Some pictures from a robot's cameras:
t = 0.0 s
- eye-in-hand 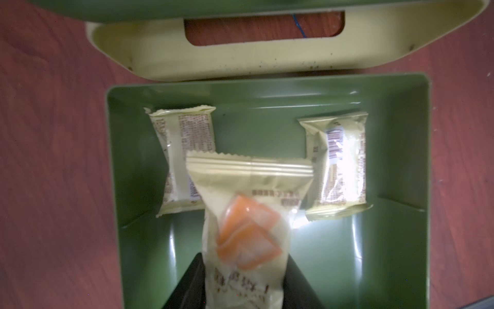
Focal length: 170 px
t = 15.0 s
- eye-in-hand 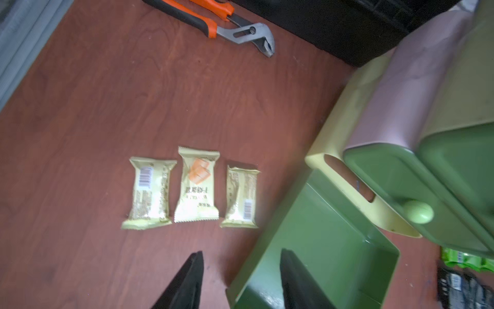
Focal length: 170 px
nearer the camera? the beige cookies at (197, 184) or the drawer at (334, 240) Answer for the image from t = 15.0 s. the beige cookies
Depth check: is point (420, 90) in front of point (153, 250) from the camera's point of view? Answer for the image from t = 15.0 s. yes
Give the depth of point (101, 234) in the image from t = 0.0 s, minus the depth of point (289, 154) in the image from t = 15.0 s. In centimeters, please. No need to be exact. -13cm
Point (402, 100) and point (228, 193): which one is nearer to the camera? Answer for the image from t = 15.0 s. point (402, 100)
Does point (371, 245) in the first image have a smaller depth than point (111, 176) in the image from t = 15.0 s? yes
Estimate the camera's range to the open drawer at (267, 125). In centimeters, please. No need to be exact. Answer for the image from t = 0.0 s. 15cm
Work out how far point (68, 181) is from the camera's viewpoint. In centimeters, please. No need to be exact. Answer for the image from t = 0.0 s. 15cm
